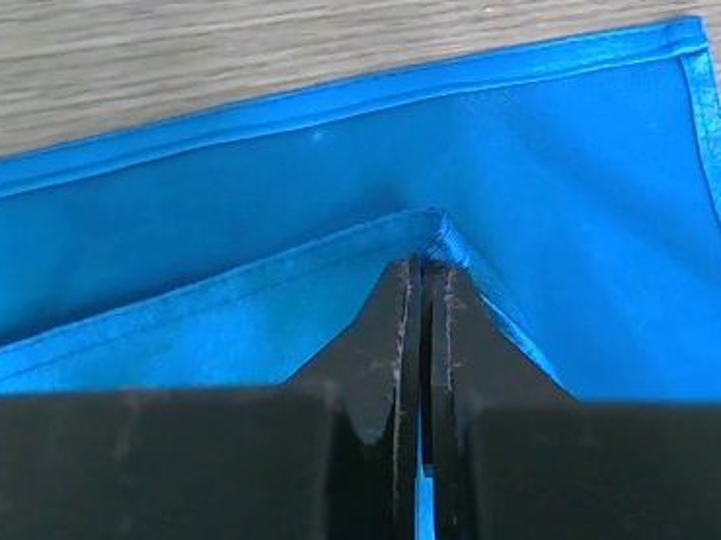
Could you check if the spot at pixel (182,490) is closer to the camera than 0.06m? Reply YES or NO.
YES

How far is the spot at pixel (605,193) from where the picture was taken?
0.177m

